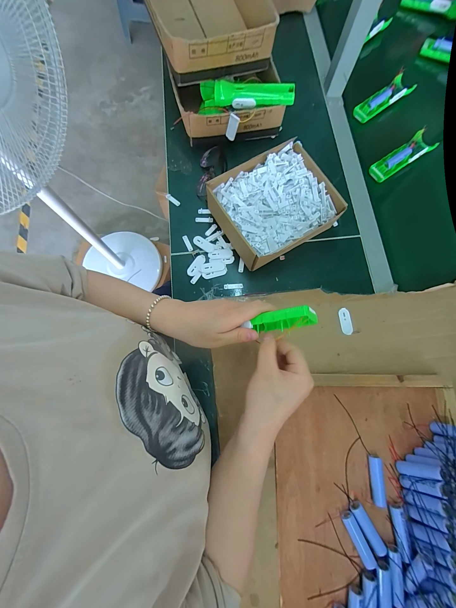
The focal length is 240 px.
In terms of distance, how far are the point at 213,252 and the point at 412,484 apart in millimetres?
502

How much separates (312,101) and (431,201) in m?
0.741

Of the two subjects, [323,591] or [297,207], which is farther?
[297,207]

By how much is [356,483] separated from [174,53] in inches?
31.36

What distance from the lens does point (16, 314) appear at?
0.214 metres

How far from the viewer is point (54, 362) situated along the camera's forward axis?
0.656 ft

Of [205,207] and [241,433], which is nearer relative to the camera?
[241,433]

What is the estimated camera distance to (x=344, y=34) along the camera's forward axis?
49.0cm

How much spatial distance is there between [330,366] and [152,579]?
363 millimetres

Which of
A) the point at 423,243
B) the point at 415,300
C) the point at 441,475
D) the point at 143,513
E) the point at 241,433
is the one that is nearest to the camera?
the point at 143,513

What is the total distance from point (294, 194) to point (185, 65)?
1.045 ft

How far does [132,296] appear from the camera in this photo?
1.201 feet

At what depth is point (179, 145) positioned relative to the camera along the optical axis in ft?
1.819

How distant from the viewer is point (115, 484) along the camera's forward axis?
17.9 centimetres

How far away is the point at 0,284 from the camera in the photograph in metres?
0.223

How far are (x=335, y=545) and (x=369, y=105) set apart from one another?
0.863 metres

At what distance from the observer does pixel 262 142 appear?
562 mm

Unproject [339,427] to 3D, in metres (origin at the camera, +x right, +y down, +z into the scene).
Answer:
(0.187, 0.207, 0.403)

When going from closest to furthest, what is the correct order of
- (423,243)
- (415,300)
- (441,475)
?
(441,475) < (415,300) < (423,243)

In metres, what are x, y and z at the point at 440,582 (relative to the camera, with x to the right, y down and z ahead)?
(0.273, 0.358, 0.310)

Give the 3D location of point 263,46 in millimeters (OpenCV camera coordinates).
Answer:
(71, -507, 474)

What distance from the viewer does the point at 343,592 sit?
0.342m

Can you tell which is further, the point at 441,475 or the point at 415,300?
the point at 415,300
